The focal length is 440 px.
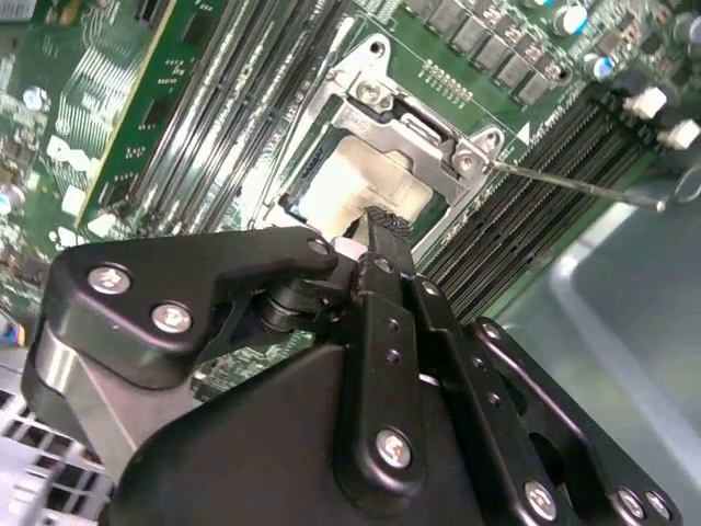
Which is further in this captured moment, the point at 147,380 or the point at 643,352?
the point at 643,352

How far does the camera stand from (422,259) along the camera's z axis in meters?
0.194

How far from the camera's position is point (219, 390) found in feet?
0.767

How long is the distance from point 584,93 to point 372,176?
8.3 cm

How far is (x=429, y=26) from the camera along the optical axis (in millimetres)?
148

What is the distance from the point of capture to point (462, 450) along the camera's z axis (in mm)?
77

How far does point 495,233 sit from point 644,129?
6.5 cm

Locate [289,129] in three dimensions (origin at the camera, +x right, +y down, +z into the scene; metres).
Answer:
(-0.022, -0.049, 0.163)

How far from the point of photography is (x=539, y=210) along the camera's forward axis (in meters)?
0.183

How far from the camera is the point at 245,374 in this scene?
22.9 cm

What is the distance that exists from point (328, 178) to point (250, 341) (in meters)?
0.084

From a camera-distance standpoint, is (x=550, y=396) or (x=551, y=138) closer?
(x=550, y=396)

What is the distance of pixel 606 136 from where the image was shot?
0.166m

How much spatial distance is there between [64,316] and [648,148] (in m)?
0.193

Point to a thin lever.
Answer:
[576,184]

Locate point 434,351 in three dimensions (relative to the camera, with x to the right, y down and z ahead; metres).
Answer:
(0.020, 0.021, 0.102)

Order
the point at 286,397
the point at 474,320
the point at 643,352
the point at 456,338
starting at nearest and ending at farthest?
1. the point at 286,397
2. the point at 456,338
3. the point at 474,320
4. the point at 643,352

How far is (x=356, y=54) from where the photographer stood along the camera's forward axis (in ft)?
0.496
